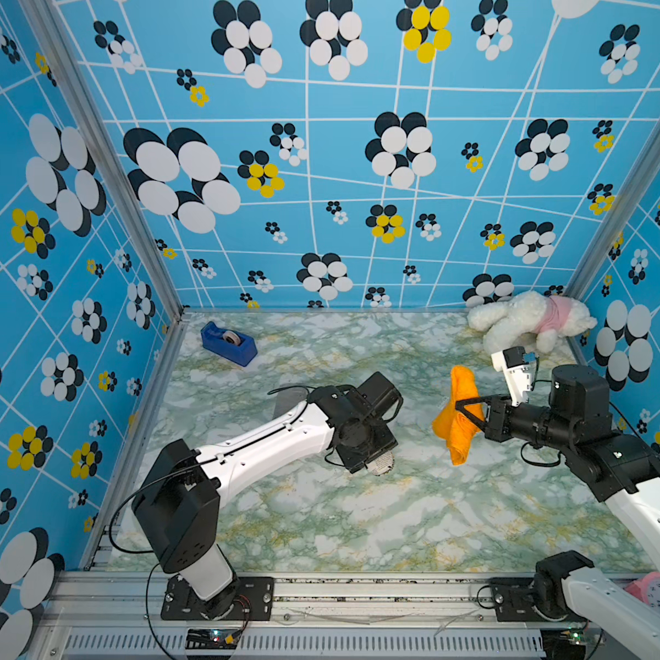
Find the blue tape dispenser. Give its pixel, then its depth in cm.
(240, 349), 107.2 cm
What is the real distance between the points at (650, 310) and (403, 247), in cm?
59.8
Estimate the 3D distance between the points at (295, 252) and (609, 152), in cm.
77.3
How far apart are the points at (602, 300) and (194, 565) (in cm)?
113.8
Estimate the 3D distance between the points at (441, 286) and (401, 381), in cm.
33.2
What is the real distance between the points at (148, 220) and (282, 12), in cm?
56.5
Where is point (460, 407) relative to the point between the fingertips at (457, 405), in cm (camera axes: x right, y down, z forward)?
0.2, 0.1, -1.2
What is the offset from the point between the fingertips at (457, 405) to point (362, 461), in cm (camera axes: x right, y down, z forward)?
-16.6, 10.0, 1.0
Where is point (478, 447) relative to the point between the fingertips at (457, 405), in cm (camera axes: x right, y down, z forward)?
11.6, 13.4, 23.8
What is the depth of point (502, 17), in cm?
73.0
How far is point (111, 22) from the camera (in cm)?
72.8
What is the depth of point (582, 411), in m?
0.531
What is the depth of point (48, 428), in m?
0.749
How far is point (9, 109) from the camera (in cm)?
66.3
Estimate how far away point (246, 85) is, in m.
0.811
